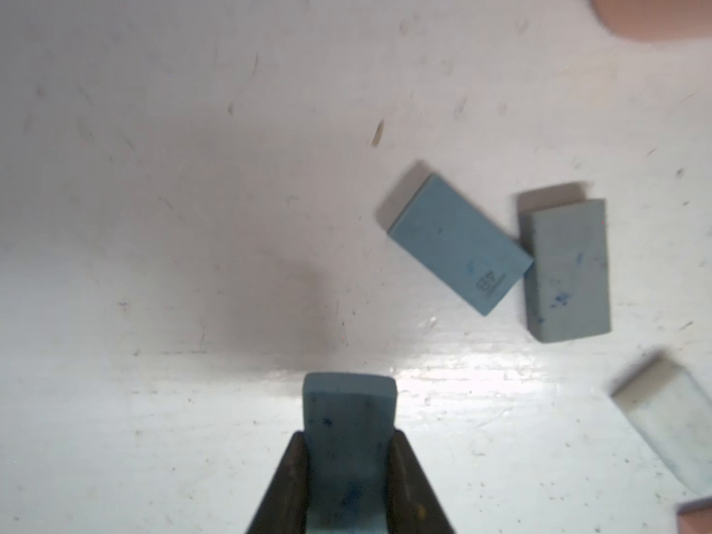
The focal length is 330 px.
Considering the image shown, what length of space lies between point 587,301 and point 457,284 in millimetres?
44

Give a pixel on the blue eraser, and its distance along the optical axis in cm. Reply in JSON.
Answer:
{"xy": [348, 444], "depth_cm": 8.8}

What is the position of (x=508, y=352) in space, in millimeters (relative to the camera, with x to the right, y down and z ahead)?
(58, 30, 127)

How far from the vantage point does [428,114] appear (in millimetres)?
110

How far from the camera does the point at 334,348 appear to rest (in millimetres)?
126

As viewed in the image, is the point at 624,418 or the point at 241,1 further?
the point at 624,418

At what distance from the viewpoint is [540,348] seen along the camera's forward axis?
0.415 feet

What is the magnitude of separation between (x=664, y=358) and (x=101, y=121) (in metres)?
0.221

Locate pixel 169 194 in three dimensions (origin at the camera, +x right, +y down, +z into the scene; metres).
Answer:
(-0.067, -0.024, 0.115)

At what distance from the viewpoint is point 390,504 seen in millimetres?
87

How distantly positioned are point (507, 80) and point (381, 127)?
4.3 cm

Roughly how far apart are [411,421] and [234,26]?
0.148m

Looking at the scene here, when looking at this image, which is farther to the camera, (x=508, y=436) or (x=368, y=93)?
(x=508, y=436)

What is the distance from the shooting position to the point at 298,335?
0.125 meters

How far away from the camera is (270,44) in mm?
106

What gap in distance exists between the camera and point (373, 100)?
0.358 ft

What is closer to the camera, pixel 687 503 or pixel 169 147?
pixel 169 147

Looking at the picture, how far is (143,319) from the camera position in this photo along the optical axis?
123mm
